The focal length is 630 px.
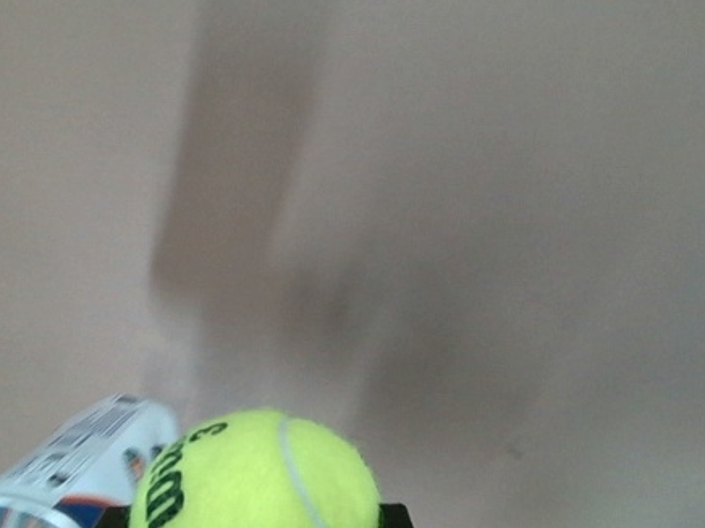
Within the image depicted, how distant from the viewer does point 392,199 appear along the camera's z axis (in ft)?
1.43

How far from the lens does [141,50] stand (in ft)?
1.29

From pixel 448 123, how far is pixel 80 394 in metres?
0.39

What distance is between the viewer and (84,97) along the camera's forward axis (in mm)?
409

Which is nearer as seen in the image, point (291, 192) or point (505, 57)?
point (505, 57)

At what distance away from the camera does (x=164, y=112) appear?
41.2cm

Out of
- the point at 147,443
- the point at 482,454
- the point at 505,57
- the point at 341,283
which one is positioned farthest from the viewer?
the point at 482,454

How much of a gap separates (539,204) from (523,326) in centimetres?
10.0

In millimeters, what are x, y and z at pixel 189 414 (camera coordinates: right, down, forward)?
(-145, 134, 542)

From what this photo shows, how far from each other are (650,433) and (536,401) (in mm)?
102

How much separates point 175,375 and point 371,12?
12.80 inches

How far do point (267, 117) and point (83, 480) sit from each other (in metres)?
0.26

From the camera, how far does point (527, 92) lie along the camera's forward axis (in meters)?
0.40

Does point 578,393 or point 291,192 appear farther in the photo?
point 578,393

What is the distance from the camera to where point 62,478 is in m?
0.24

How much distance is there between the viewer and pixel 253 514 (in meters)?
0.13

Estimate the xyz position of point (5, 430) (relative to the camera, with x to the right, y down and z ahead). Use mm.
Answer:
(-335, 161, 567)

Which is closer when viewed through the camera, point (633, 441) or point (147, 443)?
point (147, 443)

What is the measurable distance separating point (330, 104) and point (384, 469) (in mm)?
331

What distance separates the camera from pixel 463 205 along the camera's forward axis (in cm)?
43.8

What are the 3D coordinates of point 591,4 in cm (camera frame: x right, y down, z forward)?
(13.4, -14.7, 37.5)

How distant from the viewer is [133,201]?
0.44 metres

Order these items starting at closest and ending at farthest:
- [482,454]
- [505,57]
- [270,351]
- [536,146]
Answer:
[505,57]
[536,146]
[270,351]
[482,454]
